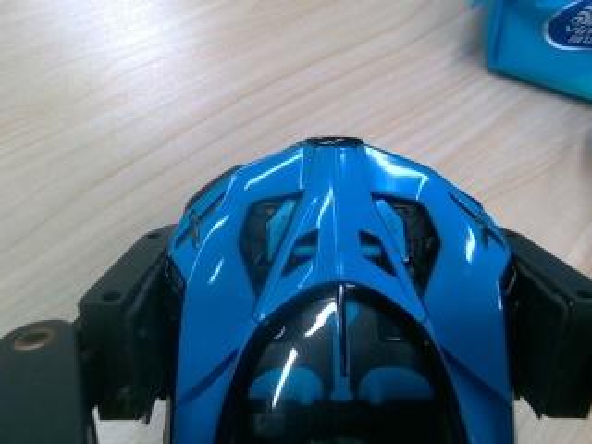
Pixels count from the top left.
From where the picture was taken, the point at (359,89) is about 19.4 cm away.
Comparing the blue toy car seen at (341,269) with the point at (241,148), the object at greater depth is the point at (241,148).
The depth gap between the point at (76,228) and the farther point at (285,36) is 6.4 cm.
